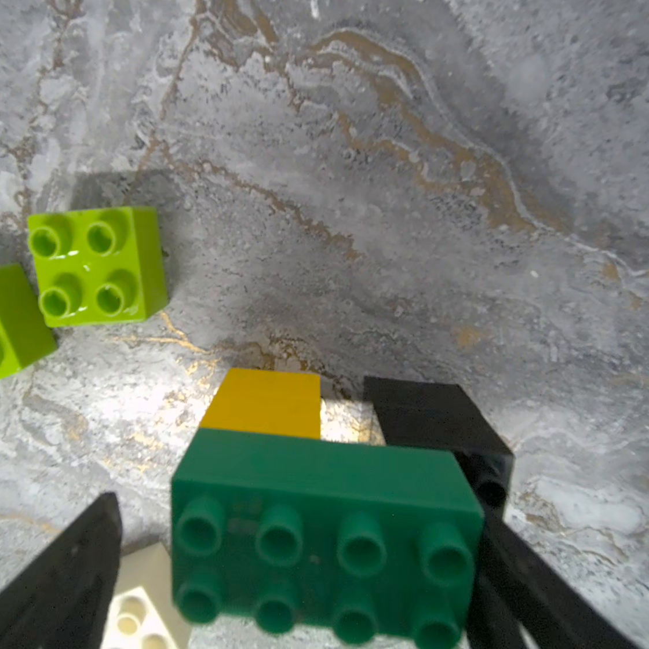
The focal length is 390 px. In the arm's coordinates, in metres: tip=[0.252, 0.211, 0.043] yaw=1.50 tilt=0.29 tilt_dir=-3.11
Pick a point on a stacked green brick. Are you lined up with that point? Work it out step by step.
Stacked green brick: at (321, 562)
Spot straight below the gripper: (290, 515)
Error right in the picture ≈ 0.006 m
Error up in the picture ≈ 0.008 m, after correcting for the viewing angle (in raw pixels, the point is below the landing spot)
Picture right, in the arm's axes = (cos(yaw), sin(yaw)) = (cos(1.50), sin(1.50)) = (0.071, 0.997)
Picture up, in the arm's axes = (-sin(yaw), cos(yaw)) = (-0.997, 0.071)
Move = error right × picture right + error up × picture up = 0.006 × (0.071, 0.997) + 0.008 × (-0.997, 0.071) = (-0.008, 0.007) m
New position = tip + move = (0.252, 0.211) + (-0.008, 0.007) = (0.244, 0.218) m
Length of the move = √((-0.008)² + 0.007²) = 0.011 m
Lined up (within 0.02 m)? 0.011 < 0.02, so yes
